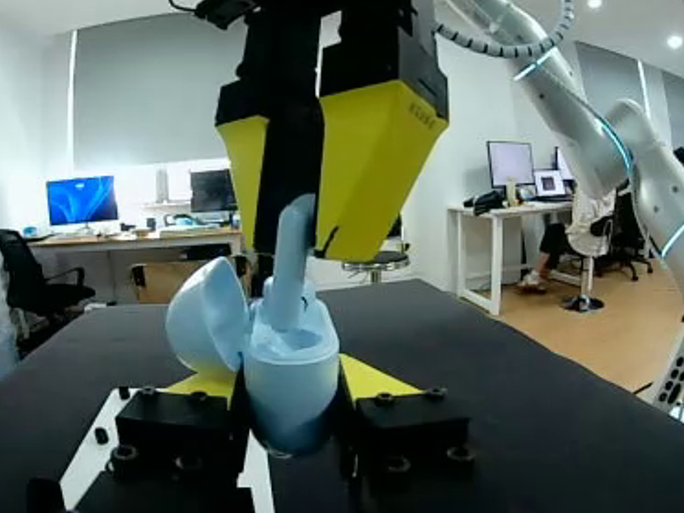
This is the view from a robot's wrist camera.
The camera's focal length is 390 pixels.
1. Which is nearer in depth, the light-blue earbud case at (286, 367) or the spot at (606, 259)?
The light-blue earbud case at (286, 367)
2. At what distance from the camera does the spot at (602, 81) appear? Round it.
11 ft
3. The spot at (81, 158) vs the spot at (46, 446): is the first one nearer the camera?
Nope
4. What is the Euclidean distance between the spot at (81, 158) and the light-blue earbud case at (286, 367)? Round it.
11 ft
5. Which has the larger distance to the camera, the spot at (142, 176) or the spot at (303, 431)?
The spot at (142, 176)
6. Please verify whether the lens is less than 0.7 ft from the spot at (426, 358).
Nope
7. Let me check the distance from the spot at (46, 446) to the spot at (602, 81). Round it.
16 ft
